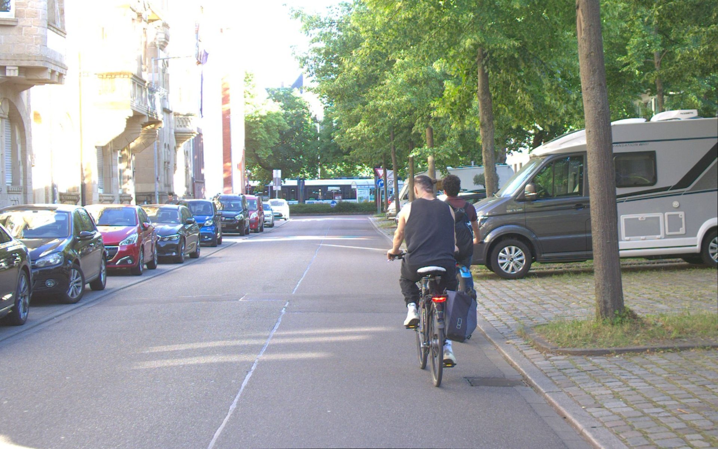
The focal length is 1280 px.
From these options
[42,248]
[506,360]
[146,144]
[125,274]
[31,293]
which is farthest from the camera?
[146,144]

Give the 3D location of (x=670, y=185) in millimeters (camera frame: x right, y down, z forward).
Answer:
(5368, -596, 21928)

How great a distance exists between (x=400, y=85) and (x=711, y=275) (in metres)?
17.8

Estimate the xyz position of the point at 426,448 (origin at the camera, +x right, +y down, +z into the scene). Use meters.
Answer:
(0.43, 1.42, 7.99)

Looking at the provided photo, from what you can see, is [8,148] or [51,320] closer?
[51,320]

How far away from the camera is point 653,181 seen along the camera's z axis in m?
23.9

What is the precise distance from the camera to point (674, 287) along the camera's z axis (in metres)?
19.1

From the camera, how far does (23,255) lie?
614 inches

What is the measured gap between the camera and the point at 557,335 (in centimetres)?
1308

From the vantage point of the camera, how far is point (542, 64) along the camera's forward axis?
2542cm

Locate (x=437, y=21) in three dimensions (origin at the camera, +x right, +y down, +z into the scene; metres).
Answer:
(1.70, -4.15, 26.91)

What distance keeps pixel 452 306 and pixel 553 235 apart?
40.3 feet

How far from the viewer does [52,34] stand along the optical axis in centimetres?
2789

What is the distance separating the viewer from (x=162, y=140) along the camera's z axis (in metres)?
45.8

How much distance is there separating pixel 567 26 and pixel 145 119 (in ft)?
65.2

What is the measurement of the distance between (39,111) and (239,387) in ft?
71.6

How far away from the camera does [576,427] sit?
8850 millimetres

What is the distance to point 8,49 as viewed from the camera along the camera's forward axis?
27.6m

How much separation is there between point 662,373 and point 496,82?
50.0 ft

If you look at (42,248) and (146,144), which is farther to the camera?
(146,144)

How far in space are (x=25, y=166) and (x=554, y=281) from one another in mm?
14701

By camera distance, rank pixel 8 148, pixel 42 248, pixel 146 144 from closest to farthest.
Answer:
1. pixel 42 248
2. pixel 8 148
3. pixel 146 144

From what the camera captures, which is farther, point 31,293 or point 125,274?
point 125,274
